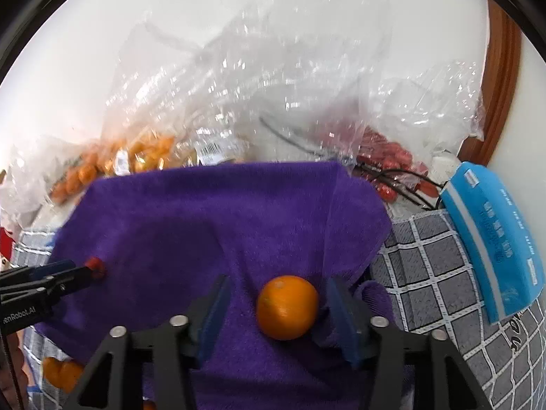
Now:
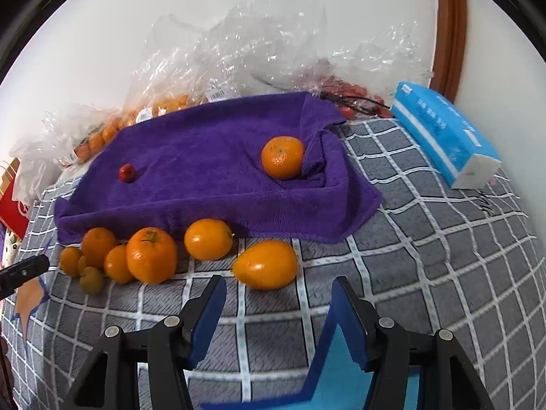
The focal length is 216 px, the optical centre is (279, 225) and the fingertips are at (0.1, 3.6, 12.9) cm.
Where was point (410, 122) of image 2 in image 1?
[466, 226]
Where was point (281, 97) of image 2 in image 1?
[301, 169]
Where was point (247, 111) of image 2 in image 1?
[250, 183]
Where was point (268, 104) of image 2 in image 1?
[281, 177]
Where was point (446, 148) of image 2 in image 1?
[502, 282]
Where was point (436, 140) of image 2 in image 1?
[494, 266]
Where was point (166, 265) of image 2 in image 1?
out of view
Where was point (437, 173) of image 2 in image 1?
[482, 308]
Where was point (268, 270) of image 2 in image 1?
out of view
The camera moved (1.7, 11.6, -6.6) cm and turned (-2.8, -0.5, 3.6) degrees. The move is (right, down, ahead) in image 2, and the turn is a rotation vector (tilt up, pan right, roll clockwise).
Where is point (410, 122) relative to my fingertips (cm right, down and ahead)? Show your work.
In image 1: (466, 226)
Lens distortion: too large to triangulate
Estimated depth ≈ 21.8 cm
Right of the camera ≈ 17.1 cm
Down from the camera ≈ -13.3 cm
Offset = (right, down, depth) - fingertips = (17.1, -13.3, 21.8) - (0.1, 3.6, 12.9) = (17.0, -16.9, 8.9) cm
Is that point where the fingertips would close? no
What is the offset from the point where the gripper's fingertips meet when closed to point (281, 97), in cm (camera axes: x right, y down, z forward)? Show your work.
In image 1: (301, 169)
Lens distortion: too large to triangulate
Estimated depth ≈ 26.6 cm
Right of the camera ≈ 0.3 cm
Down from the camera ≈ -18.0 cm
Offset = (right, down, depth) - fingertips = (0.3, -18.0, 26.6) - (0.1, 3.6, 12.9) = (0.2, -21.6, 13.7) cm
Is that point where the fingertips would close? no
